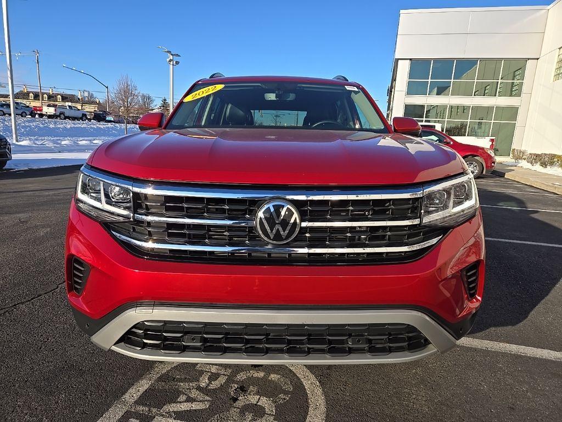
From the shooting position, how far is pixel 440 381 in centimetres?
201

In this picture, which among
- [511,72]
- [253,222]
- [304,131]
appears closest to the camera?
[253,222]

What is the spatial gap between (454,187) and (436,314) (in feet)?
2.00

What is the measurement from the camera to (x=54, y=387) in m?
1.87

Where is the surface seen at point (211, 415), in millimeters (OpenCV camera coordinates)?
(-333, 977, 1707)

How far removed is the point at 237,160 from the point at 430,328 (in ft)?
3.74

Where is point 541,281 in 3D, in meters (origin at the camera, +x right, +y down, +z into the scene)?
(2.53, 0.68, 3.46)

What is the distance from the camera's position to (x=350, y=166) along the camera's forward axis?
161 centimetres

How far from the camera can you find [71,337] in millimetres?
2320

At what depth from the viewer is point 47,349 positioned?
7.17 feet

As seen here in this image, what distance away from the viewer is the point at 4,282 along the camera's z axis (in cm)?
309

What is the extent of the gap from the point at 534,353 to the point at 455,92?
26075 mm

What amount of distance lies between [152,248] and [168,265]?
0.12 metres

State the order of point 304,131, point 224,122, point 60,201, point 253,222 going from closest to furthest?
point 253,222 < point 304,131 < point 224,122 < point 60,201

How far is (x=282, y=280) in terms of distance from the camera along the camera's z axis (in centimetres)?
150

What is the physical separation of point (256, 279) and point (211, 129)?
1.30 meters

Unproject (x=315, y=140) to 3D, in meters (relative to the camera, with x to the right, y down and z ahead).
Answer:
(0.20, -0.40, 2.04)

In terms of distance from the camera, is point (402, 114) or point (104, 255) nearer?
point (104, 255)

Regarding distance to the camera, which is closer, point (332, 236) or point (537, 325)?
point (332, 236)

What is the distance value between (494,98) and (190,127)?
2726cm

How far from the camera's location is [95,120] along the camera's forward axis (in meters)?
54.5

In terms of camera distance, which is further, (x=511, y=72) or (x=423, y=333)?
(x=511, y=72)

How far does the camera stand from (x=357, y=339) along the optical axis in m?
1.58
